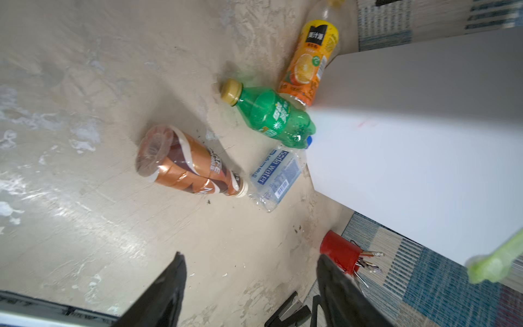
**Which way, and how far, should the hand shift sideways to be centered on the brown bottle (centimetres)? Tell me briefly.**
It comes to 6.3 centimeters left.

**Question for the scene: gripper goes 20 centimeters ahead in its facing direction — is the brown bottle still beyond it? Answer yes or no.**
No

